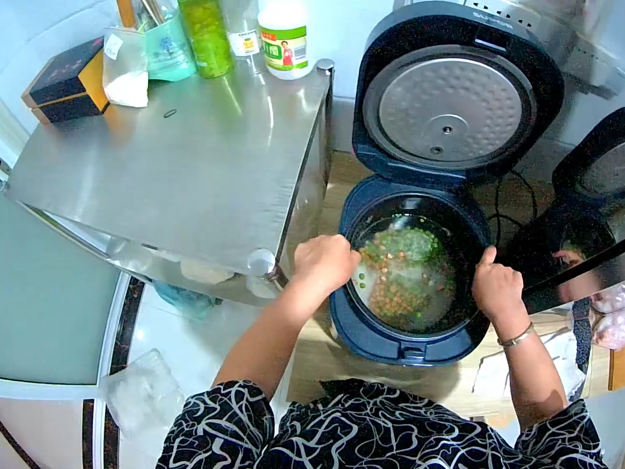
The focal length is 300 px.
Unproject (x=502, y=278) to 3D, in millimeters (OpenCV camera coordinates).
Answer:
(257, 63, 342)

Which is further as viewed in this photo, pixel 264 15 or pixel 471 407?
pixel 471 407

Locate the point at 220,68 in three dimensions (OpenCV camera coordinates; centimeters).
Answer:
(-17.4, -30.0, 46.1)

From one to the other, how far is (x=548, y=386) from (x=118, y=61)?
853mm

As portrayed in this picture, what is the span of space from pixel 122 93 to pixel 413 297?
0.676 metres

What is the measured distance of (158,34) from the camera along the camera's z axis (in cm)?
38.4

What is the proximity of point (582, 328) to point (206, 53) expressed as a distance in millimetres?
1118

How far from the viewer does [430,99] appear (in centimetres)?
31.1

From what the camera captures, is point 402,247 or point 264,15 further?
point 402,247

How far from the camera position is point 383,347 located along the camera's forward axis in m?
0.384

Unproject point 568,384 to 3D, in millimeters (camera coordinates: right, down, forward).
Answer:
(648, 406, 473)

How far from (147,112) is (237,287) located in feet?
1.987

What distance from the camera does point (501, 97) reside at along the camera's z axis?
271mm

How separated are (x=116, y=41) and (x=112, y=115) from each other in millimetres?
157

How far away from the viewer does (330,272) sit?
0.357 metres

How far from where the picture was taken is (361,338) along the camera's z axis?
0.391 m

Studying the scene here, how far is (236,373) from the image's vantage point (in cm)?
30.3

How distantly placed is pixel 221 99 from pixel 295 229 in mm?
355

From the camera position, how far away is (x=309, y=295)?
34.1cm

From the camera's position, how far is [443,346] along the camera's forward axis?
379 mm
